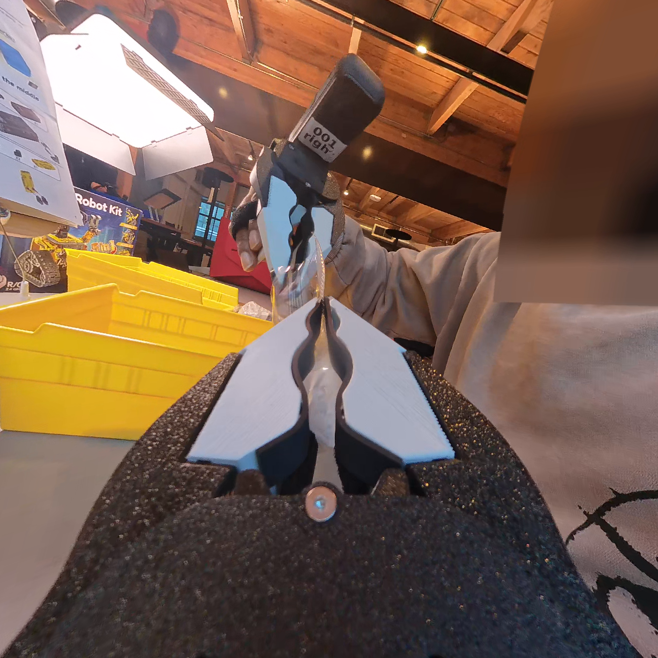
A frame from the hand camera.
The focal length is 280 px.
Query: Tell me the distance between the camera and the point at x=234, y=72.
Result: roughly 3.339 m
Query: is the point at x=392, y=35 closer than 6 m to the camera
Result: yes
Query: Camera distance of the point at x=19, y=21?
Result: roughly 0.331 m
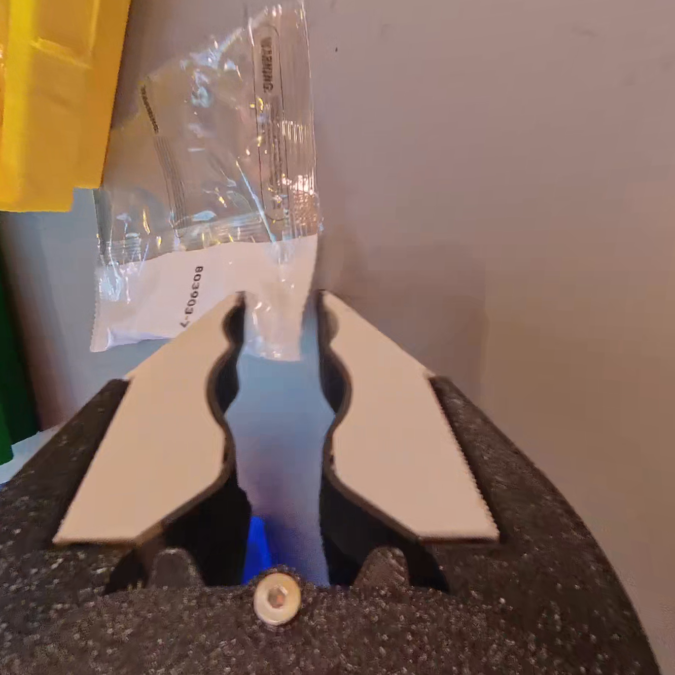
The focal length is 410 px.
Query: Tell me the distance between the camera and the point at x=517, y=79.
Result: roughly 0.120 m
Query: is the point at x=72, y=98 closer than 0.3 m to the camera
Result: yes
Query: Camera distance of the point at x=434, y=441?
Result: roughly 0.082 m
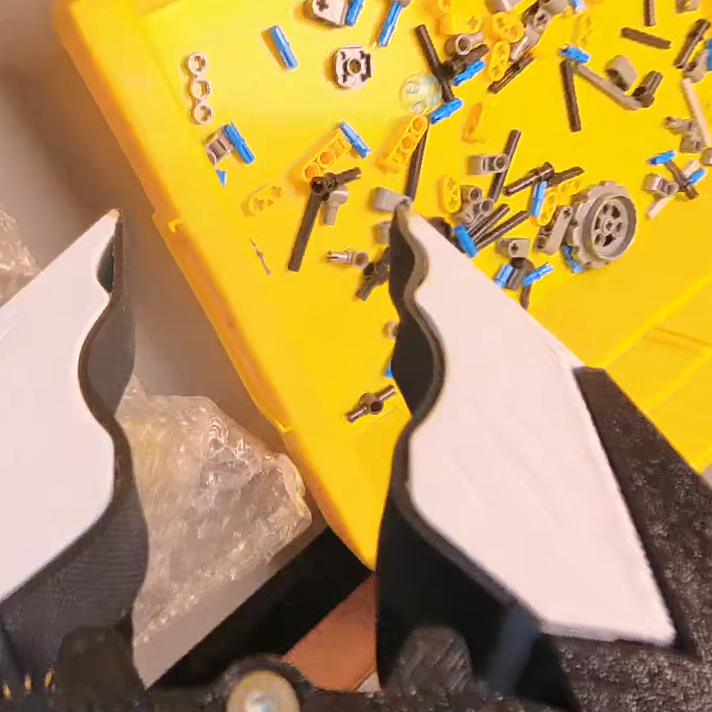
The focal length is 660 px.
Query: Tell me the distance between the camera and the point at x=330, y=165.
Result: roughly 0.245 m
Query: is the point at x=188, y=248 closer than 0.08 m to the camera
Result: no
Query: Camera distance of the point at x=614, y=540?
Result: roughly 0.076 m
